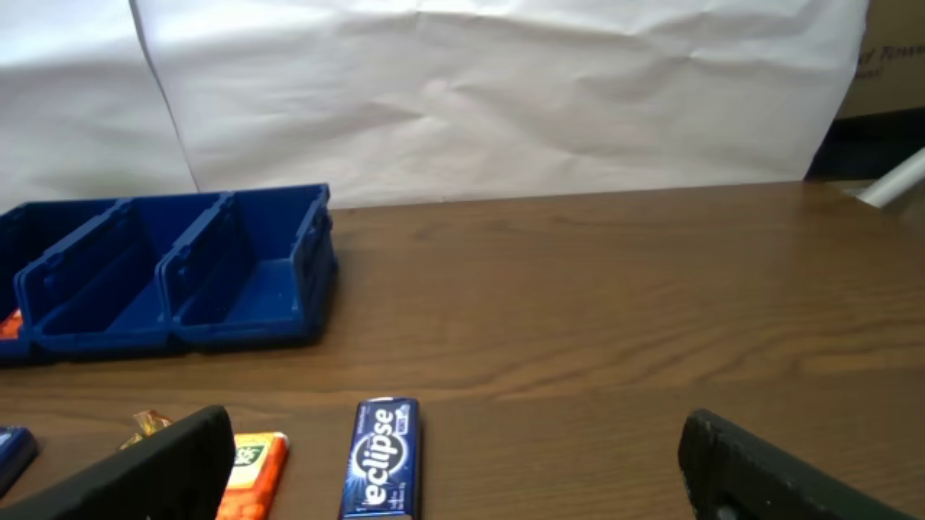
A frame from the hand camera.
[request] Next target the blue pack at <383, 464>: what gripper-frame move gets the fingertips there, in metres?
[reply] left 0.043, then down 0.143, then forward 0.100
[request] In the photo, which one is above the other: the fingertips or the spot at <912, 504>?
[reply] the fingertips
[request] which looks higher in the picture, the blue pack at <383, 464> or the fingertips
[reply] the fingertips
